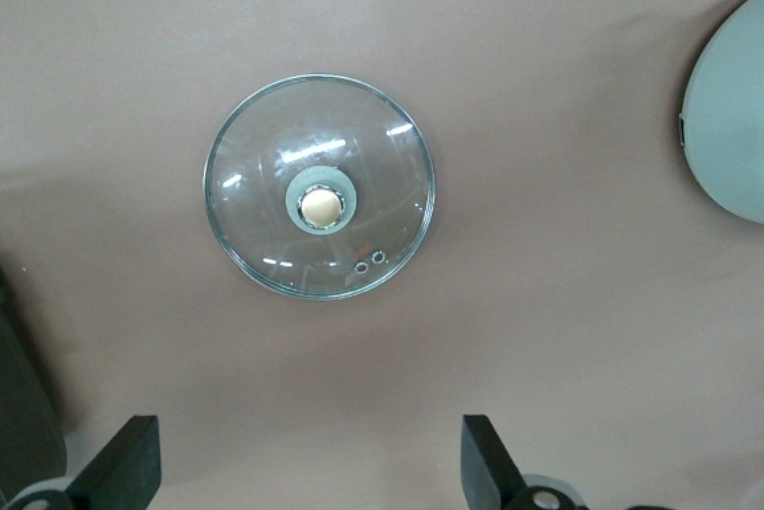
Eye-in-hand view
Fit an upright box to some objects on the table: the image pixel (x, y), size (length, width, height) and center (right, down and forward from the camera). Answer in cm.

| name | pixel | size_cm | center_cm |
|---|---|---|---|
| glass pot lid | [317, 186] | [23.0, 22.9, 6.3] | [-6.1, -5.6, 50.2] |

